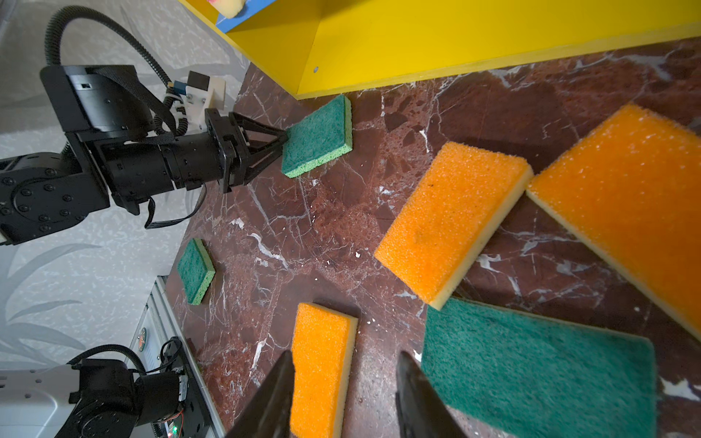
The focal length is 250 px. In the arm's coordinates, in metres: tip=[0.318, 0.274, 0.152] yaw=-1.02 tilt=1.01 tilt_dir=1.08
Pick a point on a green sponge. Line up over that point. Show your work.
Green sponge: at (531, 371)
Going straight down, the gripper lands at: (442, 338)
Gap right in the image ≈ 0.052 m
Gap up in the image ≈ -0.016 m
Image right, in the arm's axes = (cos(yaw), sin(yaw)) = (cos(-1.02), sin(-1.02)) = (0.523, -0.852)
Image up, in the arm's axes = (-sin(yaw), cos(yaw)) = (0.852, 0.523)
Move = gap right × image right + gap up × image up = 0.052 × (0.523, -0.852) + (-0.016) × (0.852, 0.523) = (0.014, -0.053) m
Target = tip + move = (0.318, 0.274) + (0.014, -0.053) = (0.332, 0.221) m
Distance to move = √(0.014² + (-0.053)²) = 0.055 m
Lined up already (within 0.02 m)? 0.055 ≥ 0.02, so no
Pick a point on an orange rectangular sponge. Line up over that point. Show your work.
Orange rectangular sponge: at (451, 223)
Going straight down, the gripper lands at: (442, 338)
Gap right in the image ≈ 0.023 m
Gap up in the image ≈ 0.077 m
Image right, in the arm's axes = (cos(yaw), sin(yaw)) = (cos(-1.02), sin(-1.02)) = (0.523, -0.852)
Image up, in the arm's axes = (-sin(yaw), cos(yaw)) = (0.852, 0.523)
Move = gap right × image right + gap up × image up = 0.023 × (0.523, -0.852) + 0.077 × (0.852, 0.523) = (0.078, 0.021) m
Target = tip + move = (0.318, 0.274) + (0.078, 0.021) = (0.396, 0.295) m
Distance to move = √(0.078² + 0.021²) = 0.081 m
Lined up already (within 0.02 m)? 0.081 ≥ 0.02, so no
